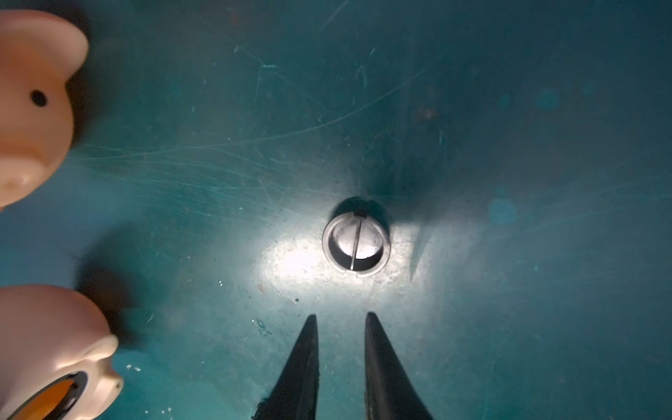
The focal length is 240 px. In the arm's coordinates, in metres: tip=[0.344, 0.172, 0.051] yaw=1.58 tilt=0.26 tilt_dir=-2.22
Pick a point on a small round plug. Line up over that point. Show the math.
Small round plug: at (356, 238)
Spot straight below the gripper: (351, 273)
Error right in the picture ≈ 0.002 m
Error up in the picture ≈ 0.020 m
Picture right, in the arm's axes = (cos(yaw), sin(yaw)) = (cos(1.58), sin(1.58)) = (-0.009, 1.000)
Picture up, in the arm's axes = (-sin(yaw), cos(yaw)) = (-1.000, -0.009)
Move = error right × picture right + error up × picture up = 0.002 × (-0.009, 1.000) + 0.020 × (-1.000, -0.009) = (-0.020, 0.002) m
Target = tip + move = (0.344, 0.172) + (-0.020, 0.002) = (0.324, 0.174) m
Length of the move = √((-0.020)² + 0.002²) = 0.02010 m
Lined up before moving (within 0.02 m)? 0.02010 ≥ 0.02, so no
